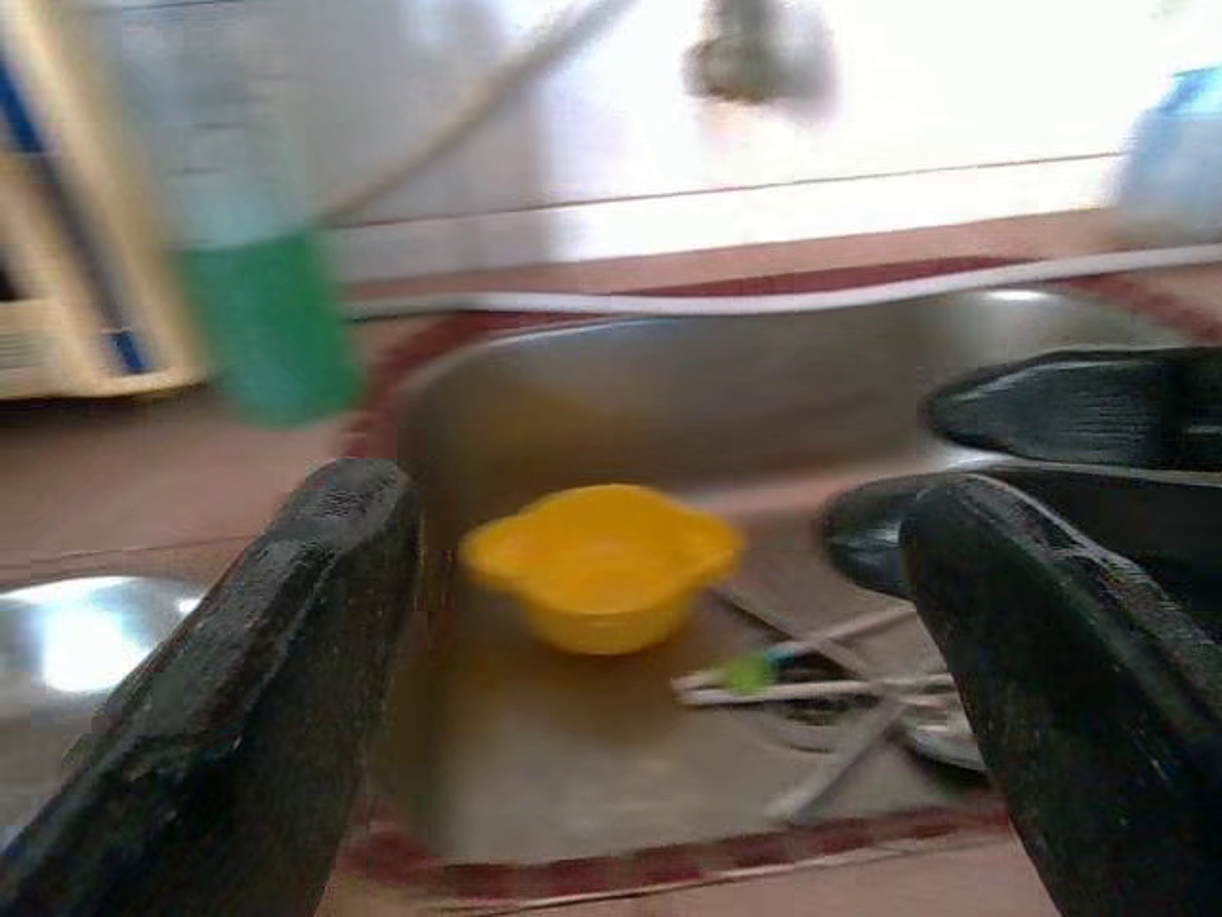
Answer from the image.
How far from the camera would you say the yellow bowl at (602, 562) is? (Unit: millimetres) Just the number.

436

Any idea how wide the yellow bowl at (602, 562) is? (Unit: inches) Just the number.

4.3

